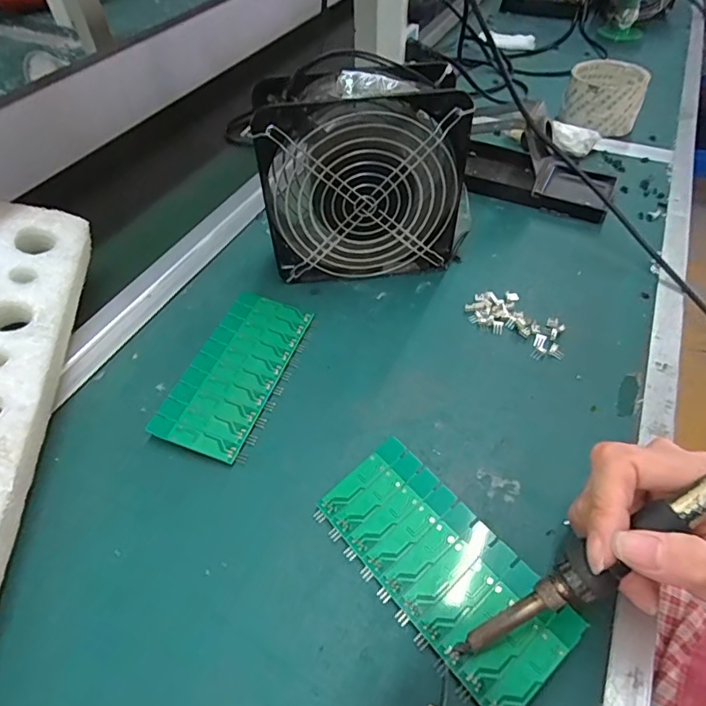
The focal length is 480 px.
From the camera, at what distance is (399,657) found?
0.24 metres

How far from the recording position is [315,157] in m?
0.33

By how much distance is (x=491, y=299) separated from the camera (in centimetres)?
39.1

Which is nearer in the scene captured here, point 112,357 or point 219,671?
point 219,671

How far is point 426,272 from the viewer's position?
0.42 meters

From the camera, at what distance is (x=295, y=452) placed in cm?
31.7

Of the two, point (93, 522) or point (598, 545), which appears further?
point (93, 522)

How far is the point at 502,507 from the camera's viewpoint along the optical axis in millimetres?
287

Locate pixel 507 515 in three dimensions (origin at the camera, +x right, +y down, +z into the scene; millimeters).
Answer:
(91, 96, 284)

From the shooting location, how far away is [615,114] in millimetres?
545

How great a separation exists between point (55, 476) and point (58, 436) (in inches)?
1.13

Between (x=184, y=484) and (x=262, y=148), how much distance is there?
0.23 meters

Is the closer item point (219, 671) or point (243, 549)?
point (219, 671)

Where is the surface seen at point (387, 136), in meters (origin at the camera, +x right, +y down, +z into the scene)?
(0.023, -0.147, 0.326)

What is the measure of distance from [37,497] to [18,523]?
0.03 metres

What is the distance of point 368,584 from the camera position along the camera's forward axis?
0.26m

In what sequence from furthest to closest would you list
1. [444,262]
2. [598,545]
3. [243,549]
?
[444,262]
[243,549]
[598,545]

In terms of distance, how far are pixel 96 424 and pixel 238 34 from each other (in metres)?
0.58

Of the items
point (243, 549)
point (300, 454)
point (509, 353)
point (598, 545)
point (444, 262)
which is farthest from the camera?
point (444, 262)

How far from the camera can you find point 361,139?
327 mm

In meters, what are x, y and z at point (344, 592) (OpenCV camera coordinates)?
(-0.004, 0.129, 0.259)

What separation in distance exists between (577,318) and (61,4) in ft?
2.90

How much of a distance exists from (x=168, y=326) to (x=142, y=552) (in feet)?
0.60
